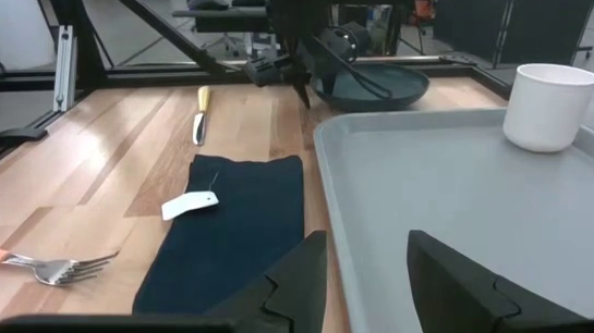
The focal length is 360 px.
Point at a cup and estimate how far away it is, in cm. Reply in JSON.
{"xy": [554, 88], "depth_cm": 38.8}
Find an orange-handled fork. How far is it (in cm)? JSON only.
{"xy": [60, 272], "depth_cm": 26.9}
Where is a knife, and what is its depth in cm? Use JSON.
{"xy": [203, 94], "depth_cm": 58.5}
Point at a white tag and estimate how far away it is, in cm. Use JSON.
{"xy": [195, 200], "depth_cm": 32.9}
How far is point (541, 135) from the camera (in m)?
0.422
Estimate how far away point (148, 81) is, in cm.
65.9
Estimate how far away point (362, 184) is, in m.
0.380
